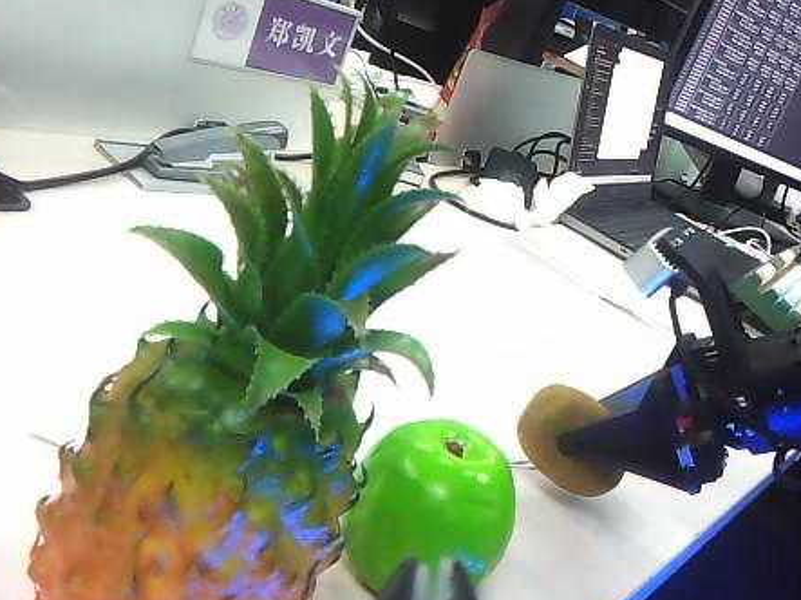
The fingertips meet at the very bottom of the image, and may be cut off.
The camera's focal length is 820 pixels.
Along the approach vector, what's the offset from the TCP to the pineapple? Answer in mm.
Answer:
roughly 109 mm
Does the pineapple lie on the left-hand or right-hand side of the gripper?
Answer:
left
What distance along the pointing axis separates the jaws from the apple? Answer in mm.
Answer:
roughly 186 mm
